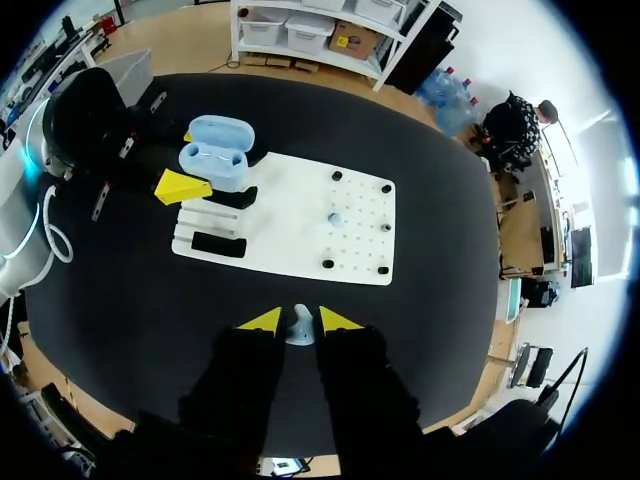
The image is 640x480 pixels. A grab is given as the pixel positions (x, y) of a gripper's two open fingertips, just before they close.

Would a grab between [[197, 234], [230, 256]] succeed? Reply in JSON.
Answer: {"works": false, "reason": "finger_hits_object"}

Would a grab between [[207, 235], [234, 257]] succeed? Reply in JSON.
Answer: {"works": false, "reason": "too_narrow"}

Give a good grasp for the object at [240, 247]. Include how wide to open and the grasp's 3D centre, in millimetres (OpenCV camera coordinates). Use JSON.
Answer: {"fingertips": [[217, 264], [224, 229]], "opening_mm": 42, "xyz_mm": [-101, 15, 233]}

